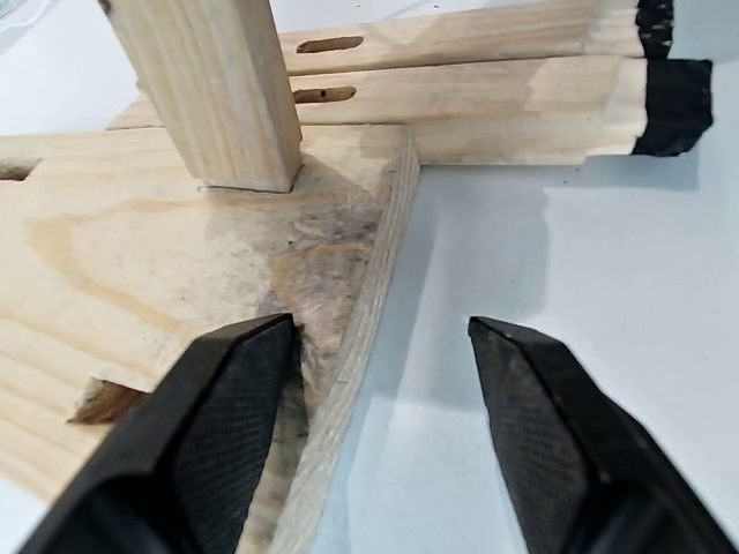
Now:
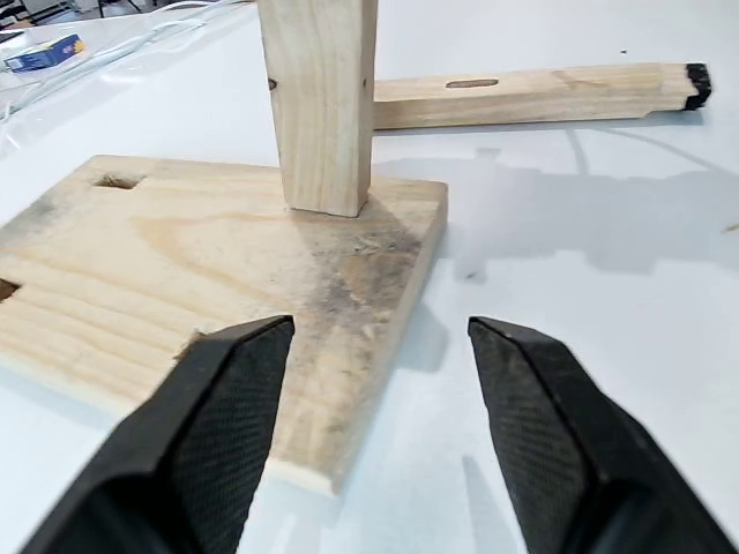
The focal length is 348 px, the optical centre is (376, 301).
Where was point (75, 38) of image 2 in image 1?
out of view
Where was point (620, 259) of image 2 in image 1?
[555, 84]
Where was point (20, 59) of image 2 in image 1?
out of view
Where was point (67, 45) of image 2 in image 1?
out of view
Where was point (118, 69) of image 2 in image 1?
out of view
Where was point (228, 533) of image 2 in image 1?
on the gripper
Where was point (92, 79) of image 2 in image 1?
out of view
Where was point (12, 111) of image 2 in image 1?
out of view
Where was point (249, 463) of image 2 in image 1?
on the gripper
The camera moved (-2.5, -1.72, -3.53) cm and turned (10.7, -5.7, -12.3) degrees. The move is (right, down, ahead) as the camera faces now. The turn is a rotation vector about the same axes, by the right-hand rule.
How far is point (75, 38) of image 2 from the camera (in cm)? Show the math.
Match in image 1: out of view, so can't triangulate
Depth: about 59.2 cm
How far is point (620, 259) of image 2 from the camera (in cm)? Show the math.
Match in image 1: (555, 84)
Lens distortion: small
With the camera's turn undone = (555, 84) rotated by (-10.7, 5.7, 12.3) degrees = (619, 199)
Parallax in y = 199 - 259 = -60 px
Pixels from centre = 199 - 301 = -102 px
Depth = (focal length * move down - pixels from centre * move ahead) / parallax = (348 * (-1.72) - (-102) * (-3.53)) / (-60) = (-598.56 - 360.06) / (-60) = -958.62 / (-60) = 16.0 cm
